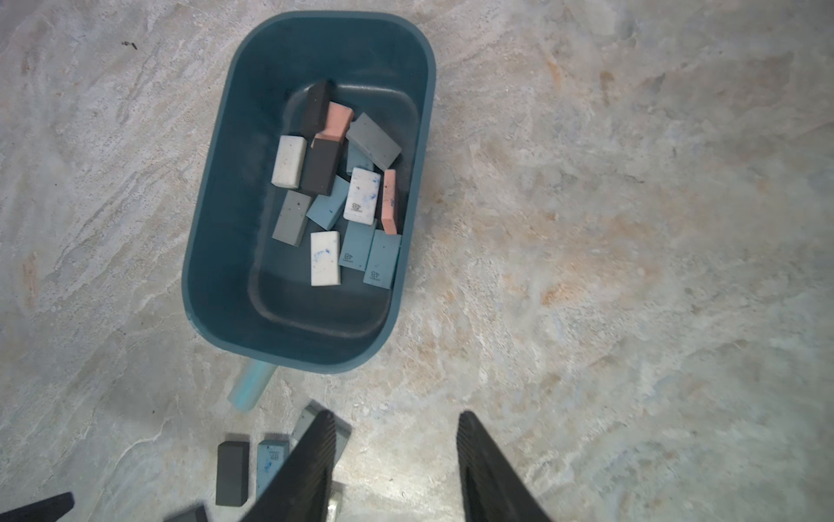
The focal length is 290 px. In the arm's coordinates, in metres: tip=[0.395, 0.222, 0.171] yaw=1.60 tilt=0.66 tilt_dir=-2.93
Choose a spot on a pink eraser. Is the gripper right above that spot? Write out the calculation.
Pink eraser: at (340, 115)
Going straight down, the gripper lands at: (425, 361)
Error right in the picture ≈ -0.074 m
Error up in the picture ≈ 0.203 m
Picture right, in the arm's axes = (cos(yaw), sin(yaw)) = (cos(1.60), sin(1.60)) = (-0.029, 1.000)
Picture up, in the arm's axes = (-sin(yaw), cos(yaw)) = (-1.000, -0.029)
Move = error right × picture right + error up × picture up = -0.074 × (-0.029, 1.000) + 0.203 × (-1.000, -0.029) = (-0.201, -0.080) m
New position = tip + move = (0.395, 0.222) + (-0.201, -0.080) = (0.194, 0.142) m
Length of the move = √((-0.201)² + (-0.080)²) = 0.216 m
Lined up (within 0.02 m)? 0.216 ≥ 0.02, so no
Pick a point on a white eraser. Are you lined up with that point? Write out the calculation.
White eraser: at (322, 240)
Going straight down, the gripper lands at: (425, 361)
Error right in the picture ≈ -0.087 m
Error up in the picture ≈ 0.095 m
Picture right, in the arm's axes = (cos(yaw), sin(yaw)) = (cos(1.60), sin(1.60)) = (-0.029, 1.000)
Picture up, in the arm's axes = (-sin(yaw), cos(yaw)) = (-1.000, -0.029)
Move = error right × picture right + error up × picture up = -0.087 × (-0.029, 1.000) + 0.095 × (-1.000, -0.029) = (-0.092, -0.090) m
New position = tip + move = (0.395, 0.222) + (-0.092, -0.090) = (0.303, 0.132) m
Length of the move = √((-0.092)² + (-0.090)²) = 0.129 m
Lined up (within 0.02 m)? 0.129 ≥ 0.02, so no
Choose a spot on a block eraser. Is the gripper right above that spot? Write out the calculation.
Block eraser: at (366, 135)
Going straight down, the gripper lands at: (425, 361)
Error right in the picture ≈ -0.046 m
Error up in the picture ≈ 0.175 m
Picture right, in the arm's axes = (cos(yaw), sin(yaw)) = (cos(1.60), sin(1.60)) = (-0.029, 1.000)
Picture up, in the arm's axes = (-sin(yaw), cos(yaw)) = (-1.000, -0.029)
Move = error right × picture right + error up × picture up = -0.046 × (-0.029, 1.000) + 0.175 × (-1.000, -0.029) = (-0.174, -0.051) m
New position = tip + move = (0.395, 0.222) + (-0.174, -0.051) = (0.221, 0.171) m
Length of the move = √((-0.174)² + (-0.051)²) = 0.181 m
Lined up (within 0.02 m)? 0.181 ≥ 0.02, so no
